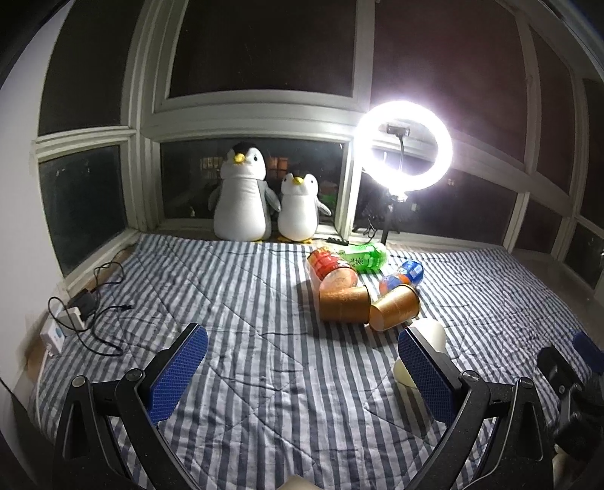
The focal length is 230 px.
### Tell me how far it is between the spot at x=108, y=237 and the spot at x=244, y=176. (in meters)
It comes to 0.525 m.

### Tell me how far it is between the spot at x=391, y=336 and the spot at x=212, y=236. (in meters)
It comes to 0.597 m.

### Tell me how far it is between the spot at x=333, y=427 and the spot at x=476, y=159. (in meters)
It comes to 0.966 m.

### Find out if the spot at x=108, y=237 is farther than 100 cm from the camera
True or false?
false

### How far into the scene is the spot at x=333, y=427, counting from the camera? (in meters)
Estimated at 0.238 m.

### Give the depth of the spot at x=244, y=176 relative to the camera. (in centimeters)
Roughly 61.0 cm.

